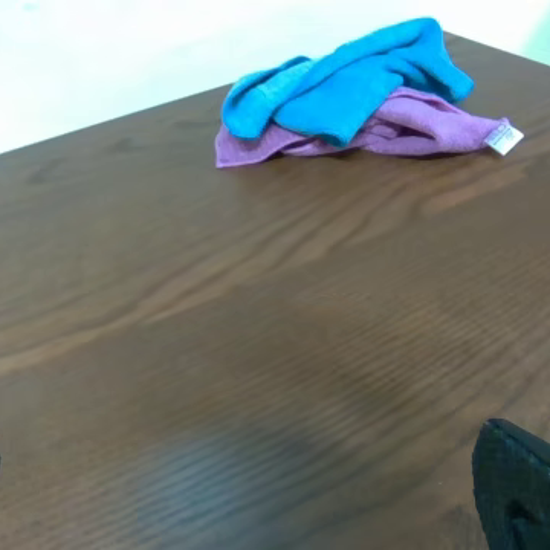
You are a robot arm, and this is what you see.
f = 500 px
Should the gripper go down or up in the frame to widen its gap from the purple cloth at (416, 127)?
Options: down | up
down
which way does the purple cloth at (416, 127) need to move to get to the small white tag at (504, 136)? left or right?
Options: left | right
right
